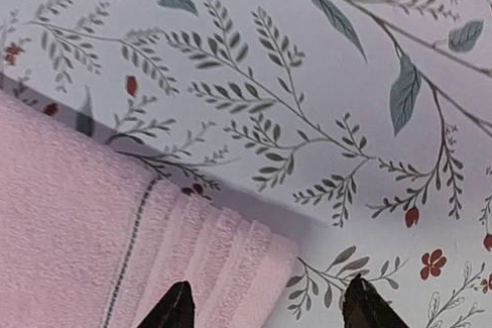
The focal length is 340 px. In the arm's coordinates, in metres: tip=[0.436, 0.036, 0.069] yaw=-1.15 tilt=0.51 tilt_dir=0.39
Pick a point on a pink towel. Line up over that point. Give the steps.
Pink towel: at (65, 239)
Where the gripper would land: (266, 240)
Error right in the image: about -0.109 m
Error up in the image: about -0.005 m
Image right, in the arm's axes = (cos(yaw), sin(yaw)) = (cos(-1.15), sin(-1.15)) = (0.408, -0.913)
Image up, in the arm's axes = (-sin(yaw), cos(yaw)) = (0.913, 0.408)
Move = error right * image right + error up * image up = -0.109 * (0.408, -0.913) + (-0.005) * (0.913, 0.408) = (-0.049, 0.097) m
Target = tip + move = (0.436, 0.036) + (-0.049, 0.097) = (0.387, 0.133) m
Length of the move = sqrt((-0.049)^2 + 0.097^2) = 0.109 m
Lined up before moving (within 0.02 m)? 0.109 >= 0.02, so no
